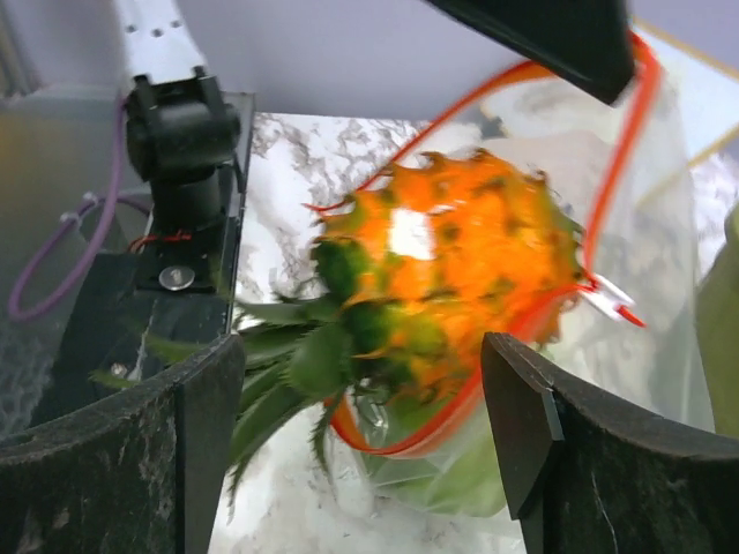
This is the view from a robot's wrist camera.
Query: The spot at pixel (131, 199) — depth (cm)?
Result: Approx. 53 cm.
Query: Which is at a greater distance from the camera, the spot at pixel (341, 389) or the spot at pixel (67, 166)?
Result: The spot at pixel (67, 166).
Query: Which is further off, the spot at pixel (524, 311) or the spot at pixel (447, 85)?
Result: The spot at pixel (447, 85).
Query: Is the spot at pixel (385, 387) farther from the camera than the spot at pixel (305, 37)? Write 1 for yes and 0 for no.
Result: 0
